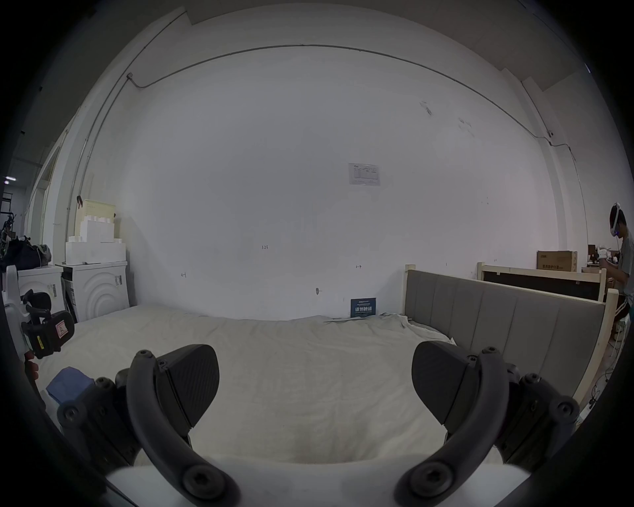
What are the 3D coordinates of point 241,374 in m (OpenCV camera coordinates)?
(-0.260, 0.415, 0.526)

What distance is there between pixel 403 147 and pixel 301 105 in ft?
2.846

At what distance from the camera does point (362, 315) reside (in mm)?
1218

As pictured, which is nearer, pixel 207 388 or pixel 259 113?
pixel 207 388

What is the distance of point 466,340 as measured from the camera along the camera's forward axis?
1.735 ft

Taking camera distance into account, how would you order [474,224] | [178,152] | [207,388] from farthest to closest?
[474,224]
[178,152]
[207,388]

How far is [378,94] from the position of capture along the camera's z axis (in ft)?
3.958

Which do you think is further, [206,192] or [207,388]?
[206,192]

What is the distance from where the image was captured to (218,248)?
116.4 centimetres

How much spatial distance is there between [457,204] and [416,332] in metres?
1.153

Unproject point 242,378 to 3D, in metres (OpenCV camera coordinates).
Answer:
(-0.252, 0.417, 0.507)

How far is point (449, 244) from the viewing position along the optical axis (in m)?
1.252

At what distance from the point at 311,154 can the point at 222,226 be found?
793 mm

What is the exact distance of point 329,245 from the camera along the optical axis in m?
1.204

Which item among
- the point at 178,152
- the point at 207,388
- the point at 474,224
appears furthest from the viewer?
the point at 474,224

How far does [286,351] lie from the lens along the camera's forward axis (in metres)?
0.726

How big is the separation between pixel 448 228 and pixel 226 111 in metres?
2.065

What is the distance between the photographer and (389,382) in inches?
18.99

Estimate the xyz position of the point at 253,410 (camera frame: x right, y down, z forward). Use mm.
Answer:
(-172, 420, 368)

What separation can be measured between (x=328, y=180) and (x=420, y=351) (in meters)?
1.241

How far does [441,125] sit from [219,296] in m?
2.374

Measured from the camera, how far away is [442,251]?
1.248 m
